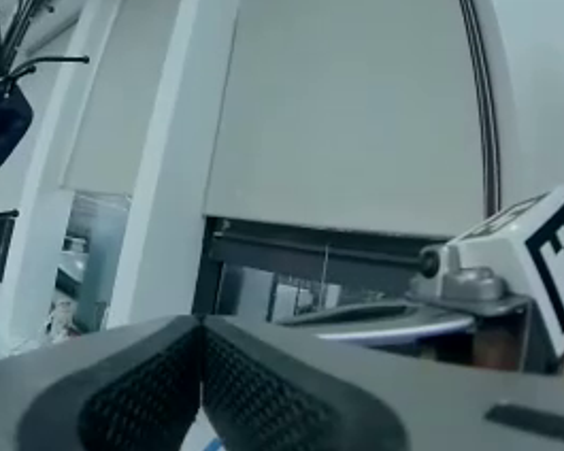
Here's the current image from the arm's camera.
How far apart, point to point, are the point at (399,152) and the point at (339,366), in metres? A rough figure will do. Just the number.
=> 0.77
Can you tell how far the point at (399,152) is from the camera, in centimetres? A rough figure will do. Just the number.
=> 78
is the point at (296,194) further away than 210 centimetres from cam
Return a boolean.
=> false
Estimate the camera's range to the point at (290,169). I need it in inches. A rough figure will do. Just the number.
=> 35
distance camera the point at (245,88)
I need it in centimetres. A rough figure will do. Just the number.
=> 100
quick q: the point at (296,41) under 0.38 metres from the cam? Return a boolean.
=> false
